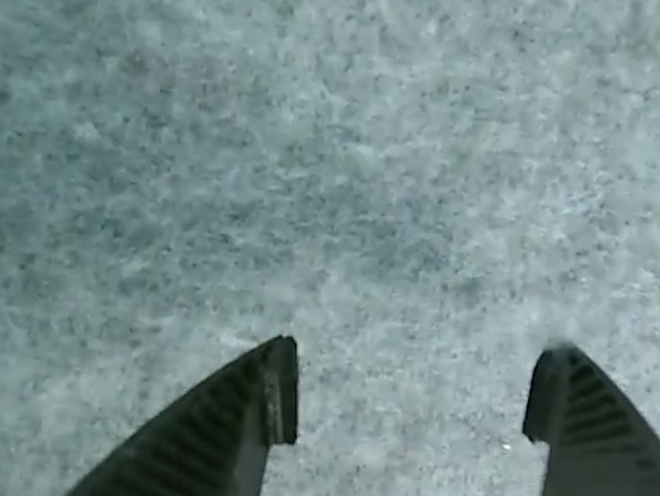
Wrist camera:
(1) Point (459, 46) closer than 9 cm to the lens?
Solution: no
(2) What's the distance to point (395, 245) from the camera position in cm?
Solution: about 15.1 cm
(3) How far from the camera would you say point (448, 46) is in cm?
Solution: about 14.3 cm
(4) Can you tell how far point (487, 180) is from the camera in cm?
Solution: about 14.8 cm
(5) Give the 3D distance separating point (448, 46) and point (217, 268). Use cm.
Solution: about 7.0 cm
(6) How far are point (459, 46) and point (629, 175) from each other in cm?
Solution: about 4.8 cm
(7) Find the distance between point (629, 175) and the camera. Use cm.
Solution: about 14.8 cm
